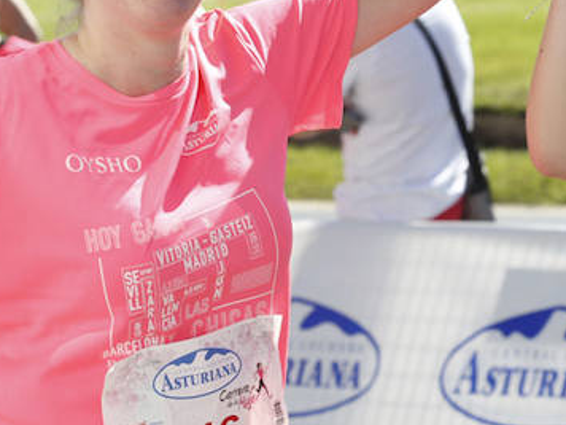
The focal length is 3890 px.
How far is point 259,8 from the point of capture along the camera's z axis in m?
6.47

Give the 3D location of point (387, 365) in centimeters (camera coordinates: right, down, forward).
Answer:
(31, 46, 1165)

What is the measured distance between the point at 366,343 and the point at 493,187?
10856 millimetres

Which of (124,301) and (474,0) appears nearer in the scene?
(124,301)

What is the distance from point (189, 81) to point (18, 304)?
0.55 m

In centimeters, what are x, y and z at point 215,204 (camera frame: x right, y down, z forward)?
(-10, -1, 585)

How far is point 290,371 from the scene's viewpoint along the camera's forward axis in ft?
39.0

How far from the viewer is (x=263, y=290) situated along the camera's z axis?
598cm

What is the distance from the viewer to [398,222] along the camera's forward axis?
38.7 ft

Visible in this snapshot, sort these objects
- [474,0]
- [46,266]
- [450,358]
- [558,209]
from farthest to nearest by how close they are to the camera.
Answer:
[474,0]
[558,209]
[450,358]
[46,266]

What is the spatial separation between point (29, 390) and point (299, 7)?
110 centimetres

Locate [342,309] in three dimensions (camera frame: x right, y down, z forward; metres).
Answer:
(0.18, 0.29, 11.80)

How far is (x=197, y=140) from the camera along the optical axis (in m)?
5.93

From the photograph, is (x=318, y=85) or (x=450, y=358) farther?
(x=450, y=358)

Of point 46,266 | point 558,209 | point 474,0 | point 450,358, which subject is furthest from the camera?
point 474,0

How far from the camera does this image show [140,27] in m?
5.90

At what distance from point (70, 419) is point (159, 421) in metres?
0.20

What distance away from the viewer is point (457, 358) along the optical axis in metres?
11.5

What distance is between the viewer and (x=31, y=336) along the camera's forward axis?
568 cm

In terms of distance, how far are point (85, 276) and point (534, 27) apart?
33.7 meters

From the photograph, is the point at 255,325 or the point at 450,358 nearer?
the point at 255,325

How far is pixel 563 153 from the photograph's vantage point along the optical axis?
581 centimetres

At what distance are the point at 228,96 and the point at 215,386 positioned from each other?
0.49 meters
